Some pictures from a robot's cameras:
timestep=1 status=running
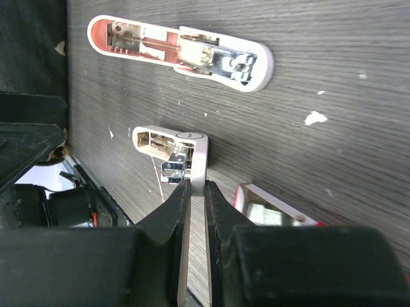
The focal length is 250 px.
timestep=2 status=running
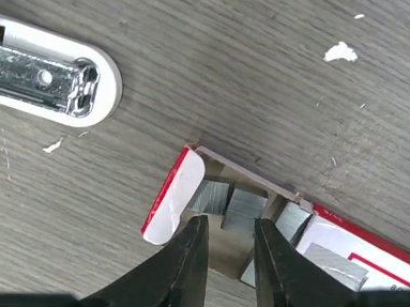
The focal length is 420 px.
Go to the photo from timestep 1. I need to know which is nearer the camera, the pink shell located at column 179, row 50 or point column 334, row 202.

point column 334, row 202

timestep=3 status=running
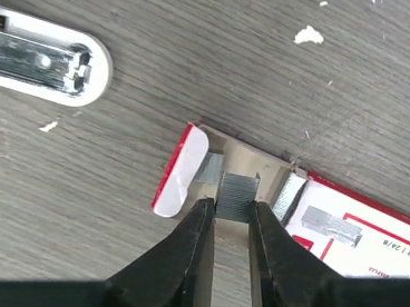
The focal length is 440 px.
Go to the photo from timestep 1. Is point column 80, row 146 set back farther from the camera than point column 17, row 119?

yes

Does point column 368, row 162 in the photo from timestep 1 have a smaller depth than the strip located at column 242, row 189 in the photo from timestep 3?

yes

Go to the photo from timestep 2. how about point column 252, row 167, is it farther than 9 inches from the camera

no

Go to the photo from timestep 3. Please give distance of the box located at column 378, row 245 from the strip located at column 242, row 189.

2.7 inches

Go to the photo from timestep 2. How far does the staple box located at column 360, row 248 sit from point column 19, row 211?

5.1 inches

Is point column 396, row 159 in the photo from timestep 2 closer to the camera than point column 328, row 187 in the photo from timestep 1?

no

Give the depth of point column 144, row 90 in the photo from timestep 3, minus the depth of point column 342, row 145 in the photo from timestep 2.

0.9 inches

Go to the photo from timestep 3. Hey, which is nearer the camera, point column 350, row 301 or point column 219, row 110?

point column 350, row 301

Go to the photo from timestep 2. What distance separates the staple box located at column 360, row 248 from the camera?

5.7 inches

